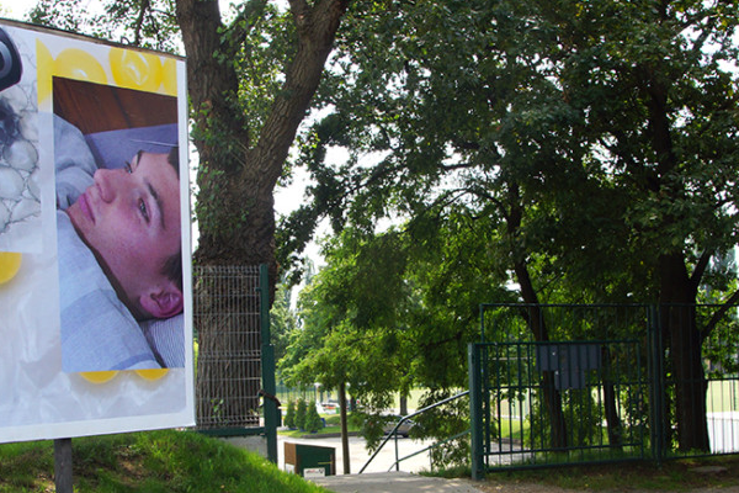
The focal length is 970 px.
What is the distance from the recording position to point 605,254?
17.4 meters

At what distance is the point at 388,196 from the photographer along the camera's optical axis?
1900 centimetres

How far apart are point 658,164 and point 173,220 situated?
10.8 m

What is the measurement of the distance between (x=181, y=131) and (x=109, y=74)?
848mm

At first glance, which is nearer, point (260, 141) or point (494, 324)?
point (260, 141)

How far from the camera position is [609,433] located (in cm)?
1521

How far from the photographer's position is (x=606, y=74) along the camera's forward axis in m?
16.0

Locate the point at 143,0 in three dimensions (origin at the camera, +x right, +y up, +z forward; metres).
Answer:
(-4.04, 4.35, 17.85)

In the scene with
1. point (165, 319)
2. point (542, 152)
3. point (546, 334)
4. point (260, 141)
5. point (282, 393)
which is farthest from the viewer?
point (282, 393)

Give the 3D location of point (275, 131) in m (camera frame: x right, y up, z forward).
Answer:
(-1.29, 1.55, 13.49)

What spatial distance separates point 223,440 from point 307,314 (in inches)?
1504

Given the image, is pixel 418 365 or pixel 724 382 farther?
pixel 418 365

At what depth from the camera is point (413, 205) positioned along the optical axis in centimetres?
1943

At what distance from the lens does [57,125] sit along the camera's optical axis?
8181mm

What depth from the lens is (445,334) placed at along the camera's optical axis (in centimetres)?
2581

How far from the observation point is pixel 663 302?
17.7 meters

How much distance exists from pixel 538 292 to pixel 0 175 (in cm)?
1698

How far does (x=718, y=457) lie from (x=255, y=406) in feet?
28.4

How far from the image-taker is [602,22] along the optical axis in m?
15.8

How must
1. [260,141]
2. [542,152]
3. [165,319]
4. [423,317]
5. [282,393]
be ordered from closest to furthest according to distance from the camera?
[165,319]
[260,141]
[542,152]
[423,317]
[282,393]

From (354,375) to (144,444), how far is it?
2092 cm

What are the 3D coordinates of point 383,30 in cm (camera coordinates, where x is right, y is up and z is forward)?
(20, 305, 1426)

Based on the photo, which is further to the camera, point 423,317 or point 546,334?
point 423,317
